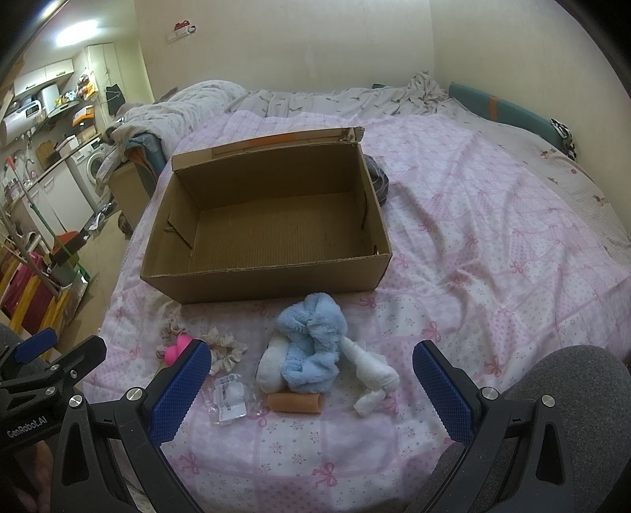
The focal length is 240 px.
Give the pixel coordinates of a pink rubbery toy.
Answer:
[177,349]

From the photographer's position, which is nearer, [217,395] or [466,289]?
[217,395]

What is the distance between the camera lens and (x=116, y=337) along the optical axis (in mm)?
274

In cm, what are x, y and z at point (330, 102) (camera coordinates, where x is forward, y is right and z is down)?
(96.3, 8.2, -83.3)

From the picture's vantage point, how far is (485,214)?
1.142ft

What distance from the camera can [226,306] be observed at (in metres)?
0.299

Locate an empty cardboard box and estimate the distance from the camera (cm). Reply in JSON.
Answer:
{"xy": [268, 282], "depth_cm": 26.0}

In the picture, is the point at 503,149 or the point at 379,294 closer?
the point at 379,294

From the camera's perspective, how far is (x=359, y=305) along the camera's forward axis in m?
0.287

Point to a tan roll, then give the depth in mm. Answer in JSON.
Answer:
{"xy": [294, 402], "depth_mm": 203}

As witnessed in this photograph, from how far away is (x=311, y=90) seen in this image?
4.466 feet

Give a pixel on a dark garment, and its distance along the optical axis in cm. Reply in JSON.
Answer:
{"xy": [378, 177], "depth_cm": 38.3}

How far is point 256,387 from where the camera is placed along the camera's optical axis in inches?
9.03

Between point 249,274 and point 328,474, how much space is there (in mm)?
208

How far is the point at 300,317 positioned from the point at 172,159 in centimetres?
31.8

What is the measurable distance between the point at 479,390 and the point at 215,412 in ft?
0.775

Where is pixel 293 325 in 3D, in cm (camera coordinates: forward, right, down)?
(22.4, -1.9, 4.8)

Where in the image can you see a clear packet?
(231, 399)

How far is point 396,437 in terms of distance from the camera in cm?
17.7

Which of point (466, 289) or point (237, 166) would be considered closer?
point (466, 289)

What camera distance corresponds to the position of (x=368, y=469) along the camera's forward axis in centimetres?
15.8

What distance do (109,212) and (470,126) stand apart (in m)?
2.956
